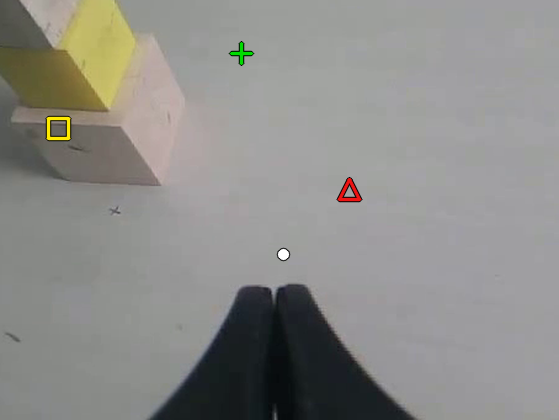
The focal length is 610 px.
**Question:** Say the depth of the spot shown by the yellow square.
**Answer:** 0.394 meters

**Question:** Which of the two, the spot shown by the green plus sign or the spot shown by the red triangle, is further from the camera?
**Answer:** the spot shown by the green plus sign

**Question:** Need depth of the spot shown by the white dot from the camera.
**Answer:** 0.405 meters

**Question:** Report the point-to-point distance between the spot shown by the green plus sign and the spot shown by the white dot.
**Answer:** 0.184 meters

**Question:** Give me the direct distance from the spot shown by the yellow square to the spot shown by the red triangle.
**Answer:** 0.198 meters

